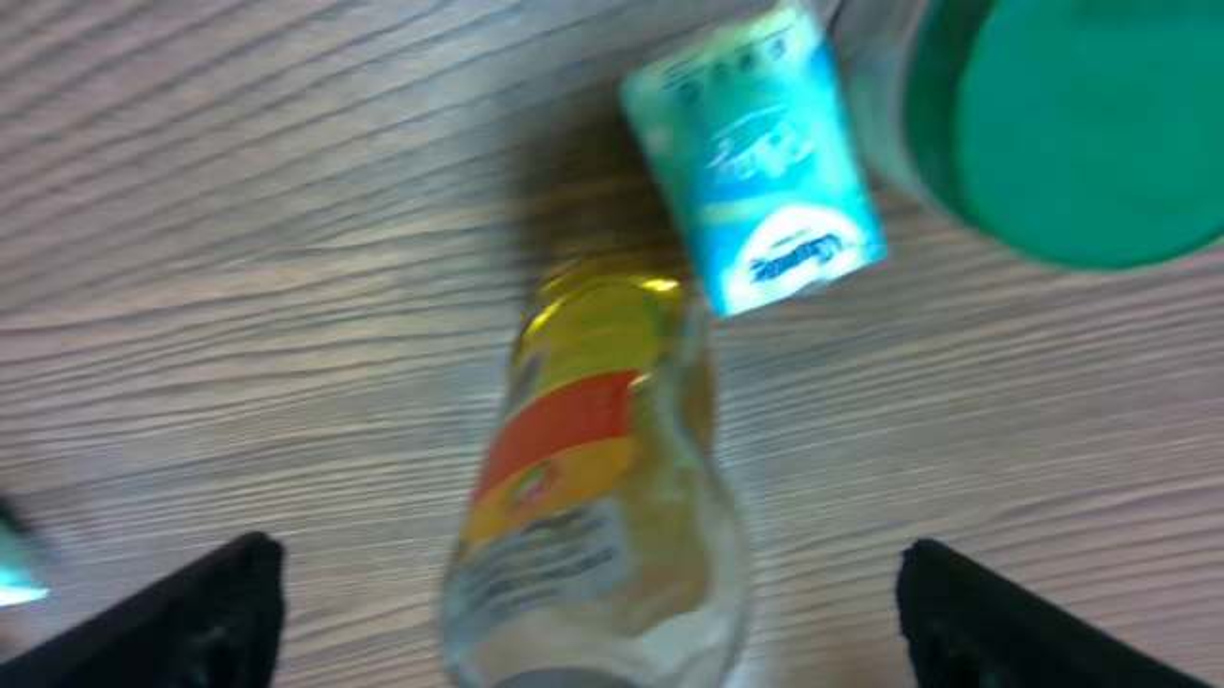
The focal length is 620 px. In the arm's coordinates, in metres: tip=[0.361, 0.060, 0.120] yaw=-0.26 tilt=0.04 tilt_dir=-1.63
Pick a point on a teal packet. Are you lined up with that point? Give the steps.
Teal packet: at (733, 106)
Spot straight below the gripper: (605, 282)
Gap right in the picture ≈ 0.033 m
Gap up in the picture ≈ 0.056 m
Picture right, in the arm's axes = (cos(yaw), sin(yaw)) = (cos(-0.26), sin(-0.26)) = (0.966, -0.257)
Picture up, in the arm's axes = (-sin(yaw), cos(yaw)) = (0.257, 0.966)
Move = gap right × picture right + gap up × picture up = 0.033 × (0.966, -0.257) + 0.056 × (0.257, 0.966) = (0.046, 0.046) m
Goal = tip + move = (0.361, 0.060) + (0.046, 0.046) = (0.407, 0.106) m
Distance to move = √(0.046² + 0.046²) = 0.065 m
Lined up (within 0.02 m)? 0.065 ≥ 0.02, so no
